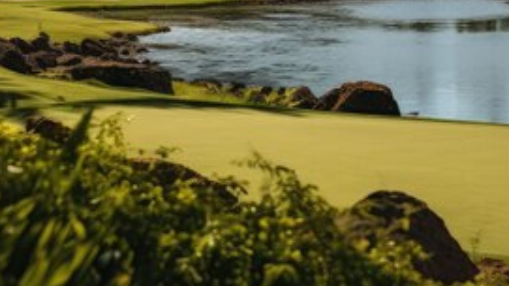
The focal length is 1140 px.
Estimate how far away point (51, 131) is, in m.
8.328
